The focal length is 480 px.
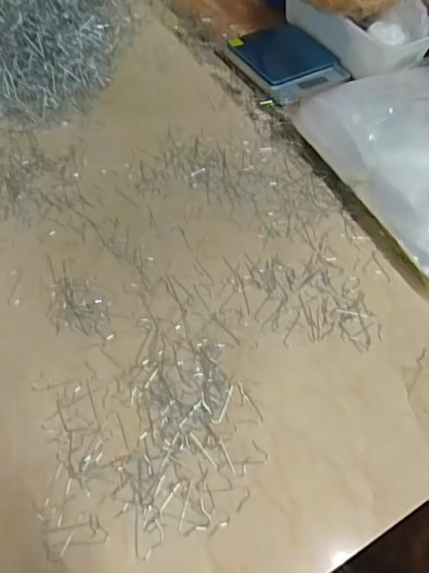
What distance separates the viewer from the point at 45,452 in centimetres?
32.5

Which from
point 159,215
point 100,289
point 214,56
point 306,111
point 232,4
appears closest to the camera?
point 100,289

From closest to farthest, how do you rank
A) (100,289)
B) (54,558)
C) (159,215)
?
(54,558) < (100,289) < (159,215)

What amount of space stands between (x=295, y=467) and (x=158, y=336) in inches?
5.58

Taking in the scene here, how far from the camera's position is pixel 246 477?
0.325 metres

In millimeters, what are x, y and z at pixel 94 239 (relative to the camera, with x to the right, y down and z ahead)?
(-108, -42, 430)

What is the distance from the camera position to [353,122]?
0.476 meters

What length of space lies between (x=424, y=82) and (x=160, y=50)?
313 mm

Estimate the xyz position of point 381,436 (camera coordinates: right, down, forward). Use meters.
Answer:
(0.123, 0.110, 0.349)

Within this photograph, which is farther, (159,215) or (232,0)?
(232,0)

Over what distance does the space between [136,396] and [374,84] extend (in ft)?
1.279

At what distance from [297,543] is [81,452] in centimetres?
15.6

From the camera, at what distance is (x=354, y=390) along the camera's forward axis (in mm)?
369

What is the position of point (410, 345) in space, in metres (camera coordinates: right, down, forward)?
(0.161, 0.048, 0.391)

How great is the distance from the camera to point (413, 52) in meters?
0.543

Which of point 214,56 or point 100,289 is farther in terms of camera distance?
point 214,56

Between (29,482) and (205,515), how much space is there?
119 millimetres

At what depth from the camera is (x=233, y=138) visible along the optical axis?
0.515 meters

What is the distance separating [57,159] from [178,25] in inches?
11.14

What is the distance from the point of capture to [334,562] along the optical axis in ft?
0.985

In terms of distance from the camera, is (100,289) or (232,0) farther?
(232,0)

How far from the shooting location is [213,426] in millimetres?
341

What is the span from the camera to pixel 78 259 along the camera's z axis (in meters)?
0.416
